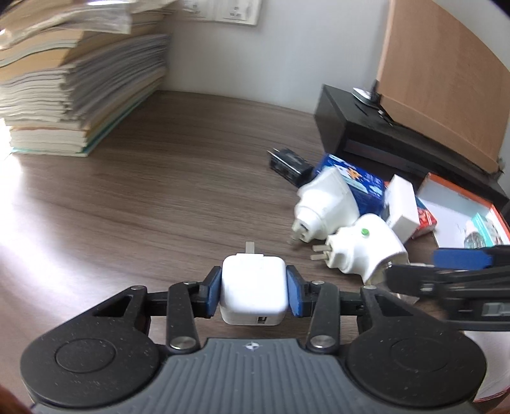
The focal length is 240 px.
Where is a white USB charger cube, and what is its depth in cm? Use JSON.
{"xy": [254, 296], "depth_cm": 12.6}
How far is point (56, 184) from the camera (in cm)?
21.9
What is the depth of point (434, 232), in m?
0.27
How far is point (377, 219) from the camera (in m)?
0.20
